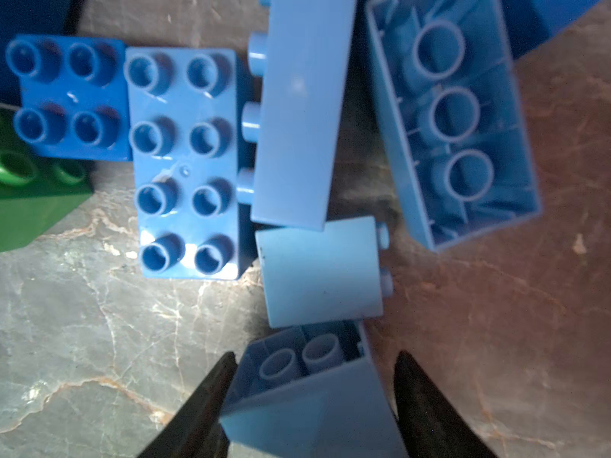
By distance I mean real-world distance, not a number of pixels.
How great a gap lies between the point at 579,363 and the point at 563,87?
99 mm

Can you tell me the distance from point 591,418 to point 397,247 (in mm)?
106

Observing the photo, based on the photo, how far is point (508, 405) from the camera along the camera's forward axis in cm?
10.5

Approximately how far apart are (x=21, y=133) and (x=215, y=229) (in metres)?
0.06

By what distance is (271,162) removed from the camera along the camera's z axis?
0.06m

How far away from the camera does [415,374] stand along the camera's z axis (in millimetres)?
77

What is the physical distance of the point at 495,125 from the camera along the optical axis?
70 mm

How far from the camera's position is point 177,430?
0.206 ft

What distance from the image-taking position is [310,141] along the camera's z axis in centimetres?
6.2

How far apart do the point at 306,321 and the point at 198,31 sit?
101 mm

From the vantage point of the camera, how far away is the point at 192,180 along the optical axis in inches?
3.07

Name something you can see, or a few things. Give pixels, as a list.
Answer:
- light blue wedge (307, 405)

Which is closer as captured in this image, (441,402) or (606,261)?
(441,402)

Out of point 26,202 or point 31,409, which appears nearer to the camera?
point 26,202

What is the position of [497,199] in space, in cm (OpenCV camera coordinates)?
(5.7, -0.8, 7.5)

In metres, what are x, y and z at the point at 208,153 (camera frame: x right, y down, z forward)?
(-0.027, -0.020, 0.073)

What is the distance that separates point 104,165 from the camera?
9.9 centimetres
